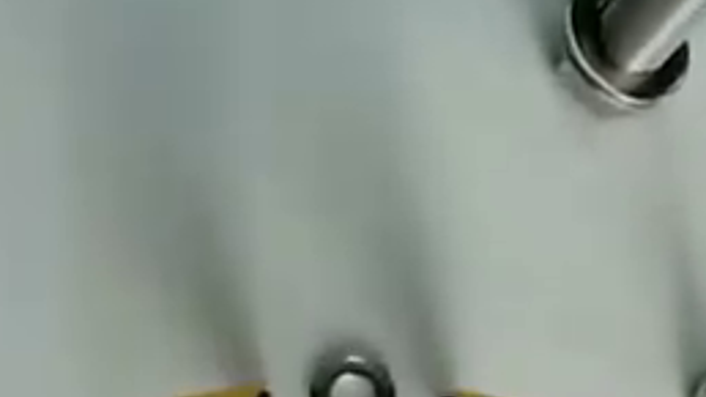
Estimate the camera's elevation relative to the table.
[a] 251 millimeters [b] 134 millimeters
[b] 134 millimeters
